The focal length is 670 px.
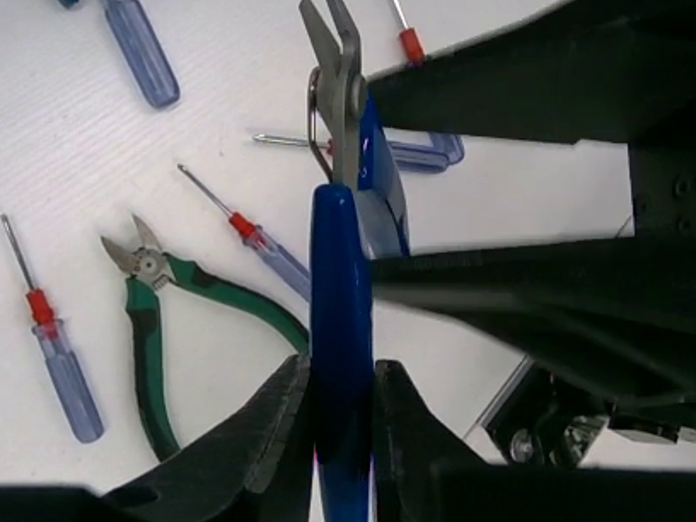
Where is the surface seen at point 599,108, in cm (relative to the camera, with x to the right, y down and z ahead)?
(5.2, -3.1, 13.8)

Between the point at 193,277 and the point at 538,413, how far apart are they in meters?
0.32

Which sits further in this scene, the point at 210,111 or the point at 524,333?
the point at 210,111

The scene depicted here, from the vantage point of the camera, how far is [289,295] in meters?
0.44

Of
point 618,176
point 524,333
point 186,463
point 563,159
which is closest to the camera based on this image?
point 186,463

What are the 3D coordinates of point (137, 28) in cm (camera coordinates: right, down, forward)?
(-11.5, -12.7, 37.2)

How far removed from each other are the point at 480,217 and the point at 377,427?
44.8 cm

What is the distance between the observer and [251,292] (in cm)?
40.9

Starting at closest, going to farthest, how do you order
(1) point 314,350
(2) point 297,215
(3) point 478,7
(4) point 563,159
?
1. (1) point 314,350
2. (2) point 297,215
3. (3) point 478,7
4. (4) point 563,159

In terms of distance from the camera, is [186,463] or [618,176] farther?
[618,176]

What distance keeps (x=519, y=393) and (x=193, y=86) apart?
0.35 metres

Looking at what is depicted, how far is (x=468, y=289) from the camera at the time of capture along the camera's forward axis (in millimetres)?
143

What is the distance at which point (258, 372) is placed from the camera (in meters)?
0.42

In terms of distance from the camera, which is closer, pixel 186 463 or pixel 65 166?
pixel 186 463

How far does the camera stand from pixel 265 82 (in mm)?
431

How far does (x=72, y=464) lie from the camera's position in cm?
35.8

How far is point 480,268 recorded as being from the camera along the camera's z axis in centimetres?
14.1

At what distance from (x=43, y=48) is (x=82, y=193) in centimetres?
7.7

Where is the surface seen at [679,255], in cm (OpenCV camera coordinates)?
(6.5, -0.1, 12.9)

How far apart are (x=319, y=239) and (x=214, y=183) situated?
309mm

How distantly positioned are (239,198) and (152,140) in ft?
0.20

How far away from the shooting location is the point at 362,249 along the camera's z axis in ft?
0.39

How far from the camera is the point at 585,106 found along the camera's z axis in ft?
0.45
